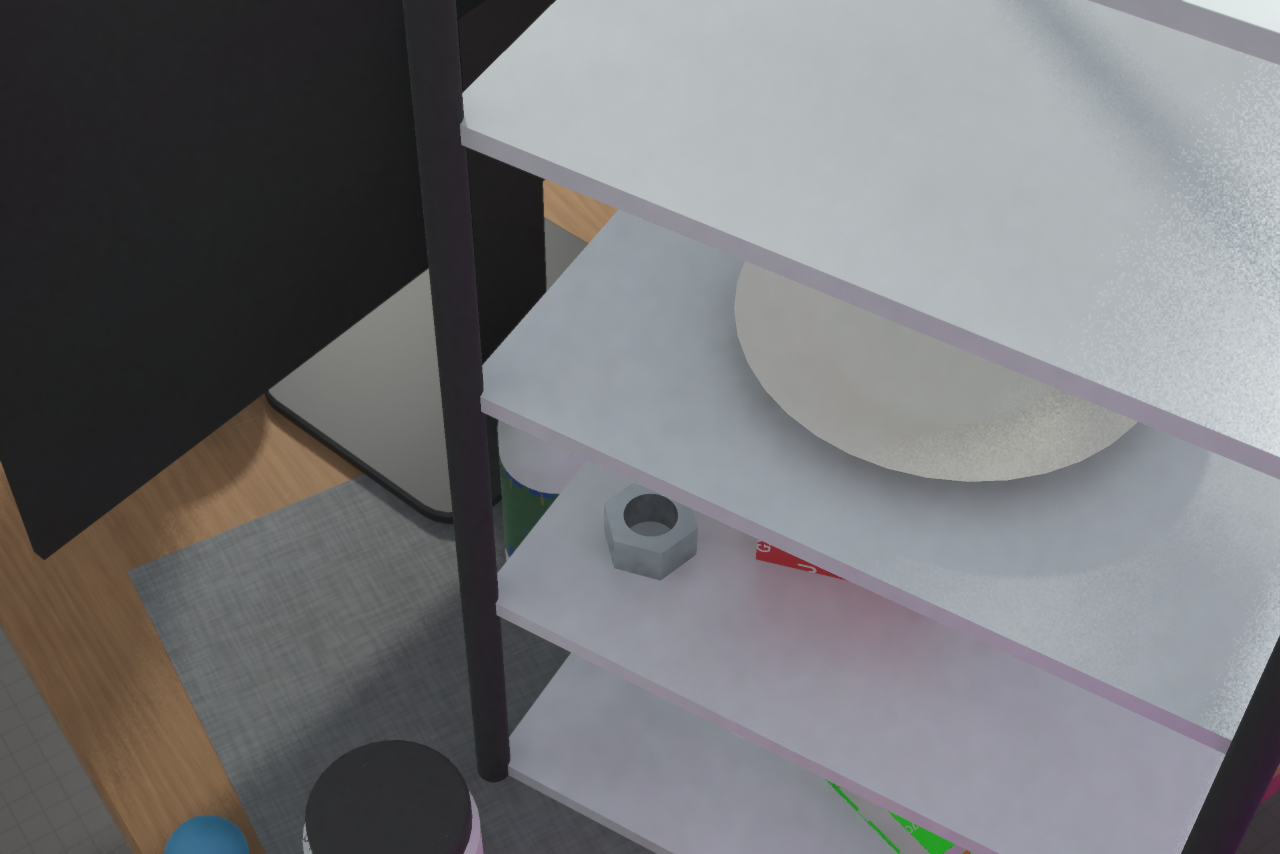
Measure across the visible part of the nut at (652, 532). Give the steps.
Physical size ≈ 4.3 cm
Edge pixels: (604, 520), (696, 544)
Size in the image = √((696 − 604)² + (544 − 520)²) = 95 px
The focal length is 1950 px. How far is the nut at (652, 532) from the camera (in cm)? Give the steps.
Depth = focal length × physical size ÷ size in the image = 1950 × 4.3 ÷ 95 = 88.3 cm
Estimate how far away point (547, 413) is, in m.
0.76
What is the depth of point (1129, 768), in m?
0.82
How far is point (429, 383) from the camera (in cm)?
114.0
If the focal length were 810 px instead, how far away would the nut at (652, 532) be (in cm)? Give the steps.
Depth = focal length × physical size ÷ size in the image = 810 × 4.3 ÷ 95 = 36.7 cm
